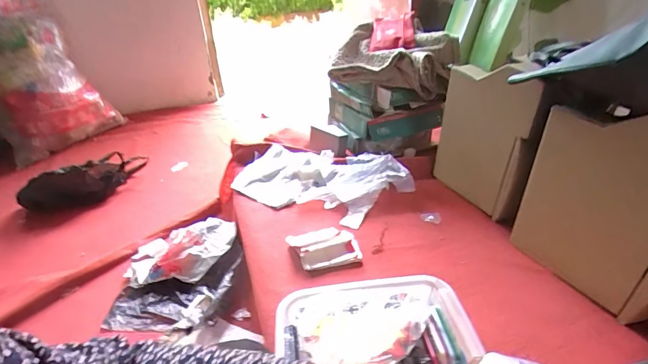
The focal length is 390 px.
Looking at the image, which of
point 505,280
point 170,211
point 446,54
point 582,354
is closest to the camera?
point 582,354

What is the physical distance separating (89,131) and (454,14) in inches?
70.81

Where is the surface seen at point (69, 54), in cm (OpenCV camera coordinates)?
(-143.6, -72.0, 218.4)

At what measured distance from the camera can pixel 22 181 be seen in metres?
1.812

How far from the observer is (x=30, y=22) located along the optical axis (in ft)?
5.273

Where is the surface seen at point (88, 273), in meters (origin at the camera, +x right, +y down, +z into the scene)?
(-0.724, 0.283, 1.187)

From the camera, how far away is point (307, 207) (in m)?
1.010

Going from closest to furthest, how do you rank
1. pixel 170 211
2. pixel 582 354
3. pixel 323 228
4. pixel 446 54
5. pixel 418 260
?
1. pixel 582 354
2. pixel 418 260
3. pixel 323 228
4. pixel 446 54
5. pixel 170 211

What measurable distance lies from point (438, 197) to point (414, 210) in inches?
3.75

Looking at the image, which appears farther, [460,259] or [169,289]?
[169,289]

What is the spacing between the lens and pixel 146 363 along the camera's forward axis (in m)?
0.278

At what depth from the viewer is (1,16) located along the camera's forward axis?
61.46 inches

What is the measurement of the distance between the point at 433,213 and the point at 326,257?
317 mm

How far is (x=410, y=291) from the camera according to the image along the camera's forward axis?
0.648m

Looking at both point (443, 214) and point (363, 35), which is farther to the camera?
point (363, 35)

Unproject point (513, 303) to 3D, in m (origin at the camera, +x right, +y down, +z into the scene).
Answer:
(0.347, 0.224, 0.709)

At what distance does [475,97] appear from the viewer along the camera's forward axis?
945 mm

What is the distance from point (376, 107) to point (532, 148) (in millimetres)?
519

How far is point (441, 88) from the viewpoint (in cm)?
119.0

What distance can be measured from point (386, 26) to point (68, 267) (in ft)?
4.490

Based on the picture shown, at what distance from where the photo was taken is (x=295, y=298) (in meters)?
0.658

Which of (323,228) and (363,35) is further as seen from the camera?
(363,35)

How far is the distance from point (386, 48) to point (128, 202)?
3.540ft
